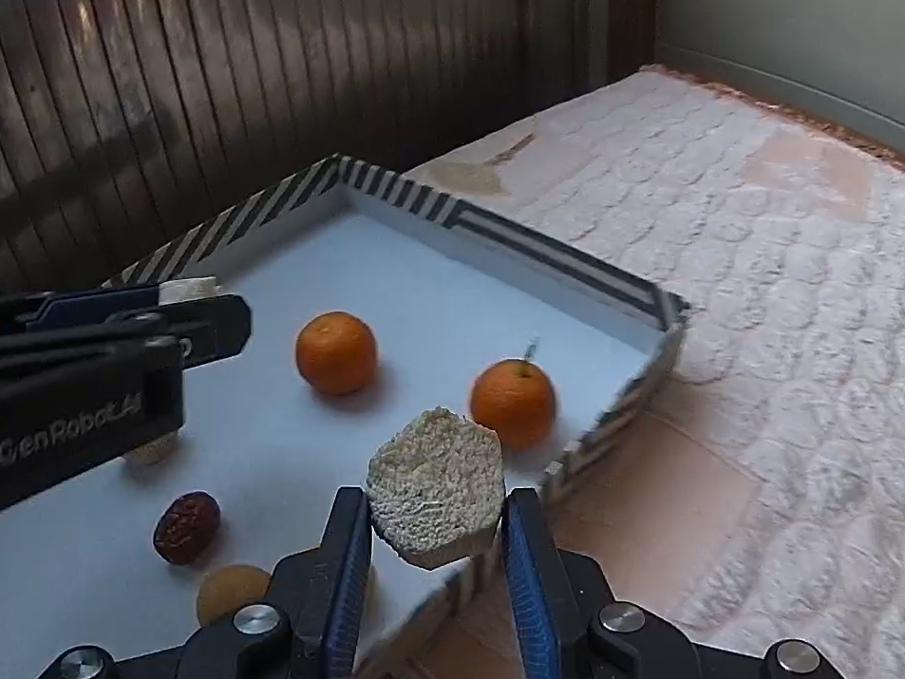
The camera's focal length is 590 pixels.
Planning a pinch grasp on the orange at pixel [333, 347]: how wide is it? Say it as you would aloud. Three centimetres.
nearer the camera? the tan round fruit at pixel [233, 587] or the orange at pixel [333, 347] The tan round fruit.
